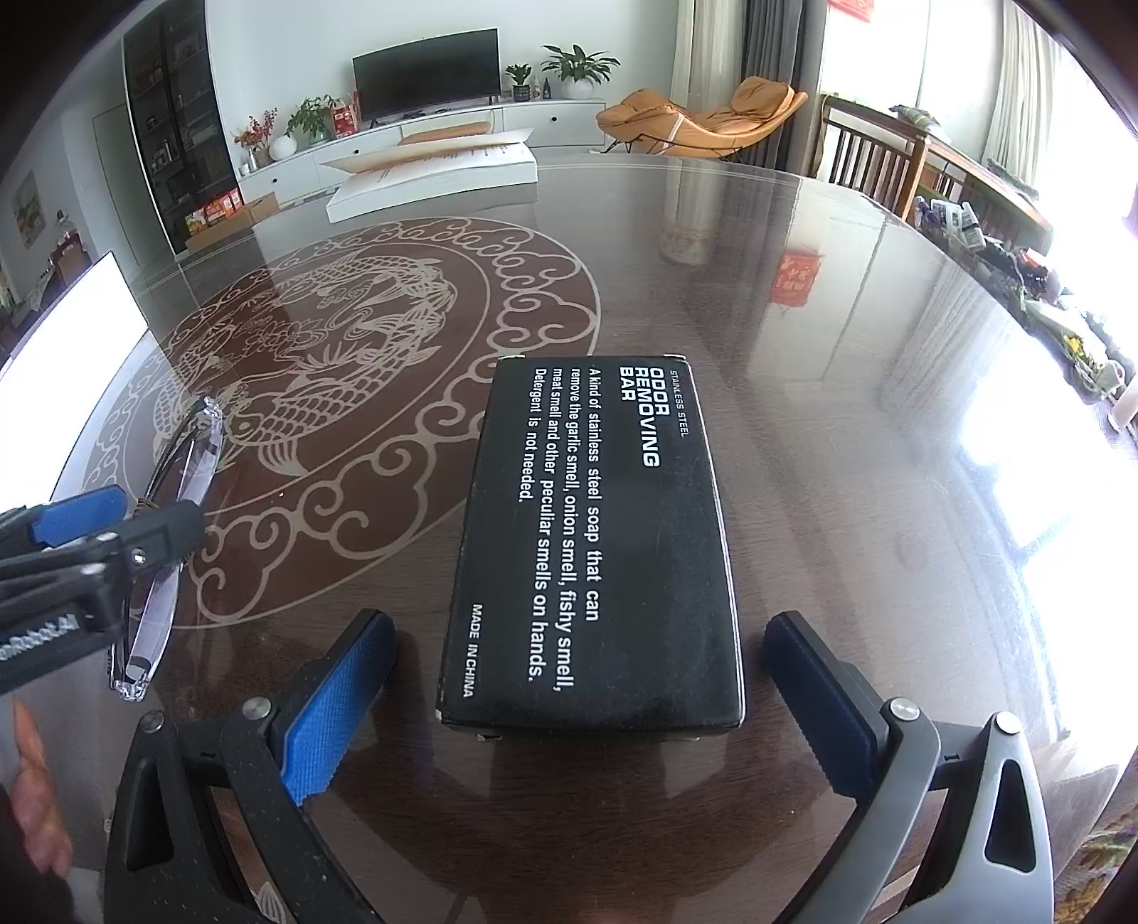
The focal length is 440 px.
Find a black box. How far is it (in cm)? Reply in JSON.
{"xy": [594, 601], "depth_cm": 8.2}
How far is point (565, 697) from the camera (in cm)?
7.2
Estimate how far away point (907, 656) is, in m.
0.103
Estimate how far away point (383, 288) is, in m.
0.221
